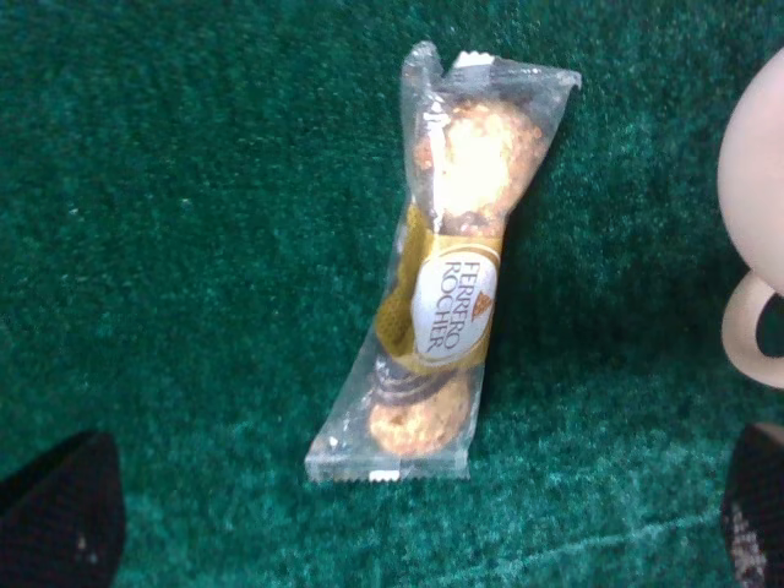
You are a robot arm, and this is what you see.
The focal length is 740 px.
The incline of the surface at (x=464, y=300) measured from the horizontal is 31 deg.
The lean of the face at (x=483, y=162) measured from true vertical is 70 deg.
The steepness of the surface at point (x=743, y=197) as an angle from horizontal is 71 deg.
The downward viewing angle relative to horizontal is 72 deg.
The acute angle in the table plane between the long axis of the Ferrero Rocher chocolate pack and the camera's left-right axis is 78 deg.
